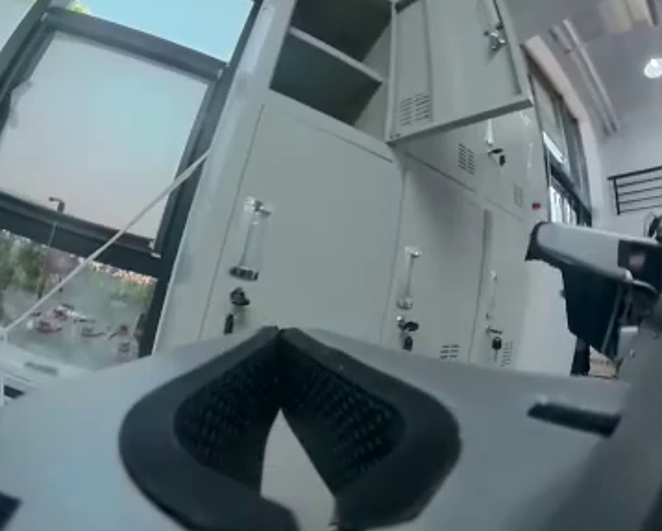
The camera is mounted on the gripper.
How much is the distance from the spot at (304, 358) to the spot at (232, 272) in cm?
About 27.7 cm.
How far is the spot at (479, 163) away from the spot at (52, 178) in cm?
About 138.2 cm.
Which has more distance from the camera: the spot at (479, 163) or the spot at (304, 358)?
The spot at (479, 163).
